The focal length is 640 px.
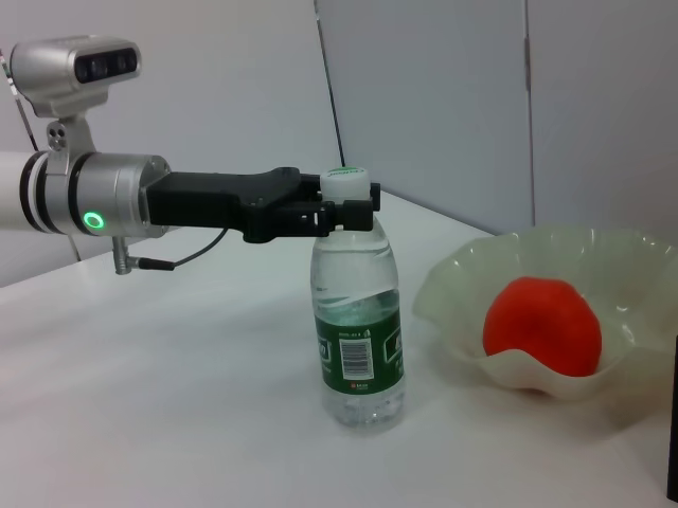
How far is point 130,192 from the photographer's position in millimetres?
418

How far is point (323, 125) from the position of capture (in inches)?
37.82

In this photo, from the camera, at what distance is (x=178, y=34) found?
2.719 feet

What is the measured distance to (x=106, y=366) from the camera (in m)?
0.599

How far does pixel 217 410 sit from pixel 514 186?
0.369 metres

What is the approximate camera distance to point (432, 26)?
690 millimetres

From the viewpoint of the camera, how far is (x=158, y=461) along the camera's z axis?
469 millimetres

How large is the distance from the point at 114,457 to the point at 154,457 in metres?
0.032

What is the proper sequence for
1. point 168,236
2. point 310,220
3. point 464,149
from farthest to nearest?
point 168,236 → point 464,149 → point 310,220

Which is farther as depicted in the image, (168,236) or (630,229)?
(168,236)

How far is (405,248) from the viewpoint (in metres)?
0.730

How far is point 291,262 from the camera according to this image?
74.1 centimetres

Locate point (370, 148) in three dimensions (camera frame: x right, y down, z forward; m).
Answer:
(0.034, -0.151, 0.906)

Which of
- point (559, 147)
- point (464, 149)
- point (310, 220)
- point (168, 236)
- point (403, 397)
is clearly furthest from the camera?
point (168, 236)

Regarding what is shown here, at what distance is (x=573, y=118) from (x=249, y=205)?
0.320 meters

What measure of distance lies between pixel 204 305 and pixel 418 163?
321mm

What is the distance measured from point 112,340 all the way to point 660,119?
52.8cm

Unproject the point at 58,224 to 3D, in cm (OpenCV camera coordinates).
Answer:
(-19.5, -2.1, 43.9)

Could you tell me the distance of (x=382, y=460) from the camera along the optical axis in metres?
0.434

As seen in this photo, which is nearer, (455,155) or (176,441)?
(176,441)

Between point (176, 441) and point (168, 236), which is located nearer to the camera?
point (176, 441)

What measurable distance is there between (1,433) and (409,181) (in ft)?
1.771

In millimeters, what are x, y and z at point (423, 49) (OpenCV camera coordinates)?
(86, -230, 719)
